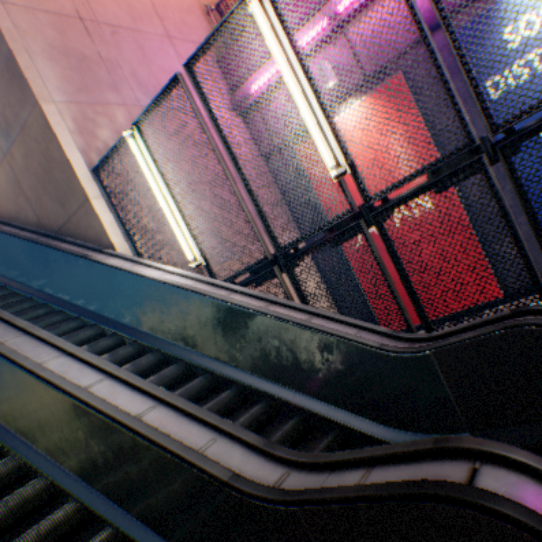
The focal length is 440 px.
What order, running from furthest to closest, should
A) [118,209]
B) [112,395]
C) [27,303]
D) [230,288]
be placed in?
[27,303] → [118,209] → [230,288] → [112,395]

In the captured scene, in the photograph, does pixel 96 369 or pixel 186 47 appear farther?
pixel 186 47

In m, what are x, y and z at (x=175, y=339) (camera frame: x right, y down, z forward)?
(-1.15, 0.88, 5.57)

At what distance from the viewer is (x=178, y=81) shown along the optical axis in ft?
17.7

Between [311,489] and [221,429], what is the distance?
34.1 inches

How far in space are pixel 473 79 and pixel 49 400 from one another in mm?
4083

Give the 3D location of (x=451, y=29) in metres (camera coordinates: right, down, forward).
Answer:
(1.46, -1.91, 3.47)

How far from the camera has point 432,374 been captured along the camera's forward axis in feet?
11.6

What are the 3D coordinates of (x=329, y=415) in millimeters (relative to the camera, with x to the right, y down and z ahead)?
(611, 1478, 4284)

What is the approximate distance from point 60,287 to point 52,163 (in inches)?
72.3

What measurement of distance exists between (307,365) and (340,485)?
95.6 inches

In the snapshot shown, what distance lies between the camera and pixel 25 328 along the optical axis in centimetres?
401

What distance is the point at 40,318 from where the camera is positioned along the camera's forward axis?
6638 mm

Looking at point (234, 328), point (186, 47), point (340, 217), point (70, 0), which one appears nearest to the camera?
point (340, 217)

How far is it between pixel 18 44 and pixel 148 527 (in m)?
6.82

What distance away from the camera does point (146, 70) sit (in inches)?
333

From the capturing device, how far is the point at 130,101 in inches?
312

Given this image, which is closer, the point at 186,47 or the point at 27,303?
the point at 27,303

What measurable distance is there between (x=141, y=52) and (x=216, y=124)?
436 cm

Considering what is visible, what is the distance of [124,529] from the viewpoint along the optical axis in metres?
3.12

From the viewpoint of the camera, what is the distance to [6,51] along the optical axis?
691 centimetres

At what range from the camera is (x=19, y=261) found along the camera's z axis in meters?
7.43

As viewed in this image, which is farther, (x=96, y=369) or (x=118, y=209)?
(x=118, y=209)
